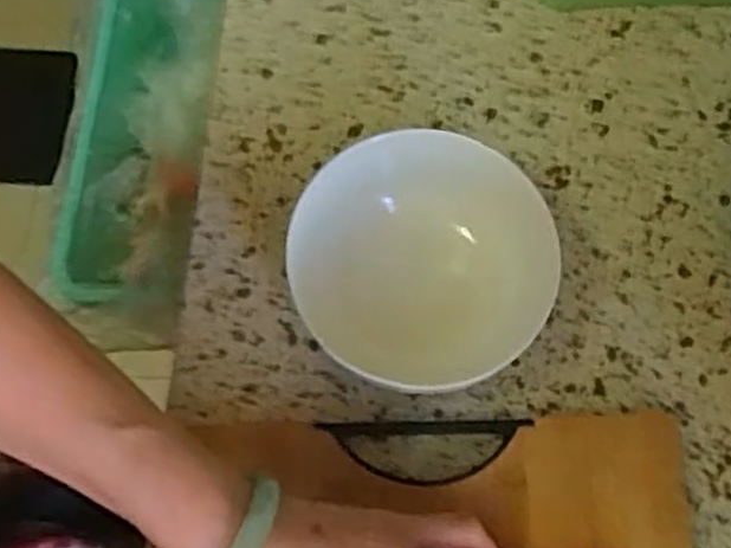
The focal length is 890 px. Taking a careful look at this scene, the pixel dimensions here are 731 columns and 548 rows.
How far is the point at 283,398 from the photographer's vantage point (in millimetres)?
540

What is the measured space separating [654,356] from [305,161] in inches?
10.14

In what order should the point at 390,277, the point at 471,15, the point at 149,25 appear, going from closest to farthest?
the point at 390,277, the point at 471,15, the point at 149,25

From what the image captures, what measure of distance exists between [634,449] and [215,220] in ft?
0.965

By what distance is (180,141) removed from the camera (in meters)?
0.668

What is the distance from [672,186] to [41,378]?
0.405m

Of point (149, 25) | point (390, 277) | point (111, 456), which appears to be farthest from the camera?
point (149, 25)

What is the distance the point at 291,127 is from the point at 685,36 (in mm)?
288

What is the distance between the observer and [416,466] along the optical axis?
52.0 cm

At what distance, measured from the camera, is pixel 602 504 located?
0.487m

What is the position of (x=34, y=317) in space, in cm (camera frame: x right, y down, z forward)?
(-13.2, 1.7, 37.4)

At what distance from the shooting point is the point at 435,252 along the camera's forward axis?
536mm

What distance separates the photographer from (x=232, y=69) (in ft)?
2.029

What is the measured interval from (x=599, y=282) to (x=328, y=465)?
0.671ft

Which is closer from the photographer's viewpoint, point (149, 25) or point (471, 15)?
point (471, 15)

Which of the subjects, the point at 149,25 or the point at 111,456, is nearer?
the point at 111,456

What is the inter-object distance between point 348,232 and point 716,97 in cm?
27.7

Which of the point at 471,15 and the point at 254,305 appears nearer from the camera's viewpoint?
the point at 254,305

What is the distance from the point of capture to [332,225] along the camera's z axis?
541 mm

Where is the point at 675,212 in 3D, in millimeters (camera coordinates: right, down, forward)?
(206, -41, 568)

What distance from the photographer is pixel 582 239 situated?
1.858 ft

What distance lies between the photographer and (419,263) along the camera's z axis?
54.0cm

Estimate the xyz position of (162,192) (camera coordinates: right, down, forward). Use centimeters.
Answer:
(-14.8, -6.1, 67.2)
